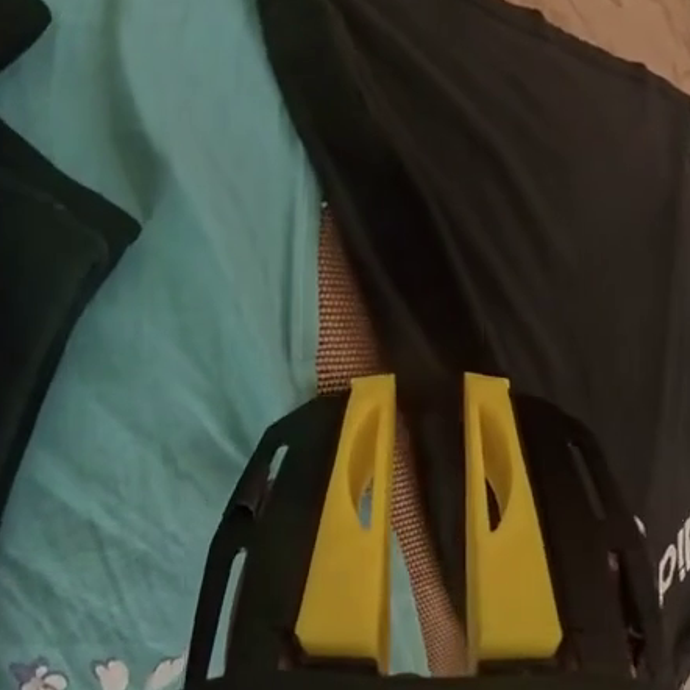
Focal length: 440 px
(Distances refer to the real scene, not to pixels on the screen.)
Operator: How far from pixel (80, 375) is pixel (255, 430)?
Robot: 0.078 meters
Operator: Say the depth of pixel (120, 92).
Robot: 0.173 meters
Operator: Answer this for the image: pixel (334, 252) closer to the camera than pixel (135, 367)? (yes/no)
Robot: No
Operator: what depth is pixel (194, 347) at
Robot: 0.186 meters
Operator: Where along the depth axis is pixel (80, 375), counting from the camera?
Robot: 0.162 meters
